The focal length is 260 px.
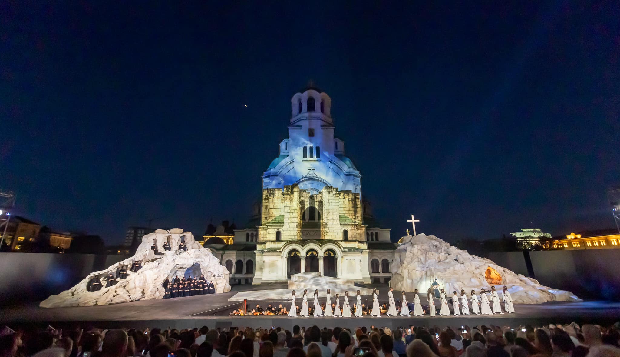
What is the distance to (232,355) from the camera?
2.50m

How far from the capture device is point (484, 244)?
1581 inches

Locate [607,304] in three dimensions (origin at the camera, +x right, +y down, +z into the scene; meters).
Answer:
(14.09, 5.94, 12.35)

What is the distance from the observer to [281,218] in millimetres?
23922

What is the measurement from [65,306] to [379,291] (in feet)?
58.1

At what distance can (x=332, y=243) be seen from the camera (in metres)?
22.0

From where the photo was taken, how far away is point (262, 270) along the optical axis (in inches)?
953

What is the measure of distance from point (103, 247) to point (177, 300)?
3105 centimetres

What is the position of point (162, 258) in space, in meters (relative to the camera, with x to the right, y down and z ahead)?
(-9.74, 5.25, 17.19)

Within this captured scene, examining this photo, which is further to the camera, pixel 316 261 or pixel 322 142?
pixel 322 142

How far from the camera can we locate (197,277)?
19.0m

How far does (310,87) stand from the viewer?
32875 millimetres

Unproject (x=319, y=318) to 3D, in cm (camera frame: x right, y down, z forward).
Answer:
(37, 530, 990)

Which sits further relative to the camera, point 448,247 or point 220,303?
point 448,247

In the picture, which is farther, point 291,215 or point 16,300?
point 291,215

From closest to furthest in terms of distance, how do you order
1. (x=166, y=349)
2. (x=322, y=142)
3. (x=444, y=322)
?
(x=166, y=349), (x=444, y=322), (x=322, y=142)

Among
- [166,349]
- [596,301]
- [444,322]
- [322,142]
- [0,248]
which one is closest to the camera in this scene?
[166,349]

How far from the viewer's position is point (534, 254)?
18406 mm

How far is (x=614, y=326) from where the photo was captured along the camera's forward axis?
6.39m

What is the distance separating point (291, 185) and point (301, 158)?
23.2ft

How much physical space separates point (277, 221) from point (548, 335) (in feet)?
70.6

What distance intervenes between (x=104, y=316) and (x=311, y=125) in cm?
2537

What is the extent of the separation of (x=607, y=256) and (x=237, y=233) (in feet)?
104
